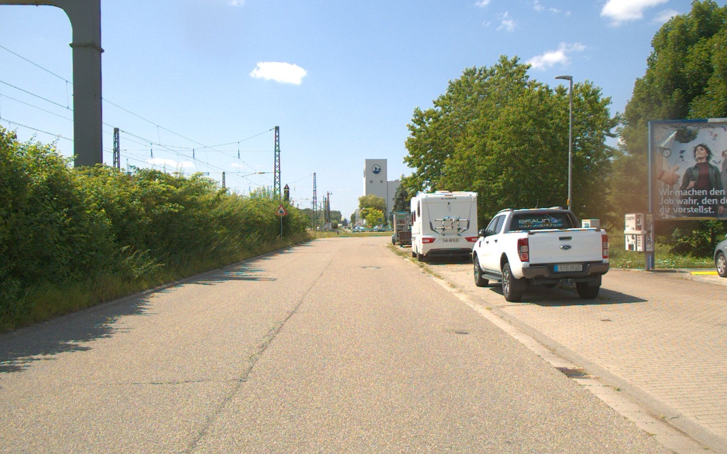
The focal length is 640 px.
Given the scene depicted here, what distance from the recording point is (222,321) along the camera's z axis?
1022 cm

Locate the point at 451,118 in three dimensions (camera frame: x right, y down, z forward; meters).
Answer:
(4.74, -5.59, 34.37)

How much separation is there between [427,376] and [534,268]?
20.0ft

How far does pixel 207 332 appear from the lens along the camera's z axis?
29.8ft

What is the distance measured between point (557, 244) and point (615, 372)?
561 centimetres

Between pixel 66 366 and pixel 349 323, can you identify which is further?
pixel 349 323

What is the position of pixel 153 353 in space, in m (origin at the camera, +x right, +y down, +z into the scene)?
(-2.49, 1.44, 7.59)

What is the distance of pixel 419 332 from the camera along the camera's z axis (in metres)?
9.32

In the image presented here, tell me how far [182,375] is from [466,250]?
65.6 ft

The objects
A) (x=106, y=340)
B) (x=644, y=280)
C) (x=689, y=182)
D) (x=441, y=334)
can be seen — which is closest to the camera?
(x=106, y=340)

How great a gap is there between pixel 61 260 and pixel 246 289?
197 inches

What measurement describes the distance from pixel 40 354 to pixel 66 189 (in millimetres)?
4435

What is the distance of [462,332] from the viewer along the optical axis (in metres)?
9.49

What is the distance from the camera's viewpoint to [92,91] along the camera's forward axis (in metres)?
19.3

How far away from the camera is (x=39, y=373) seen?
653 cm

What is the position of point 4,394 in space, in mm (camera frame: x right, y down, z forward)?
(-3206, 1427, 5722)

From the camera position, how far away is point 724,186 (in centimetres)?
1847

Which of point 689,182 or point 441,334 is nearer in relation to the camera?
point 441,334

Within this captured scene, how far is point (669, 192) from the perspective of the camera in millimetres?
18708

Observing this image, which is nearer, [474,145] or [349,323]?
[349,323]

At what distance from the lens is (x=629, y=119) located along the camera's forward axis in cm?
2851

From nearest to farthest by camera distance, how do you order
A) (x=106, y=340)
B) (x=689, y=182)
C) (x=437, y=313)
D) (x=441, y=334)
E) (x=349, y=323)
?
(x=106, y=340), (x=441, y=334), (x=349, y=323), (x=437, y=313), (x=689, y=182)

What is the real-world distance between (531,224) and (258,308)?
19.9ft
